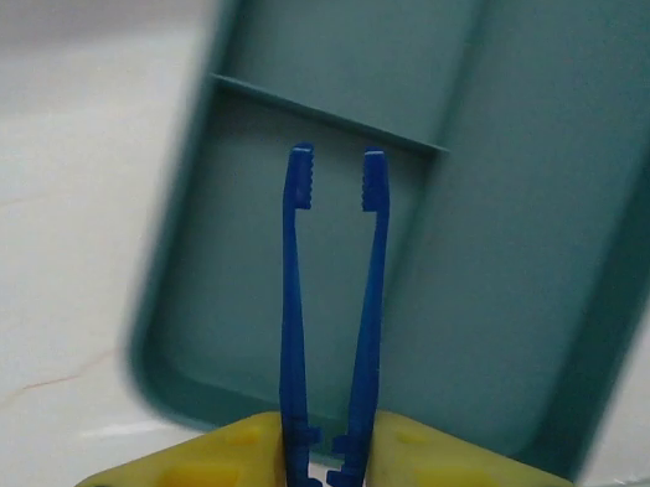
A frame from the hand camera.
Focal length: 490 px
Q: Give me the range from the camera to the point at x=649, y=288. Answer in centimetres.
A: About 15.8 cm
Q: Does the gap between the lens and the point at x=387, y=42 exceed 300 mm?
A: No
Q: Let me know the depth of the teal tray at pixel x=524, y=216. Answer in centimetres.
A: About 17.3 cm
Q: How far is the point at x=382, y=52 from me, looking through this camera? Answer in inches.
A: About 6.6 in
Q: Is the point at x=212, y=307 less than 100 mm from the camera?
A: No
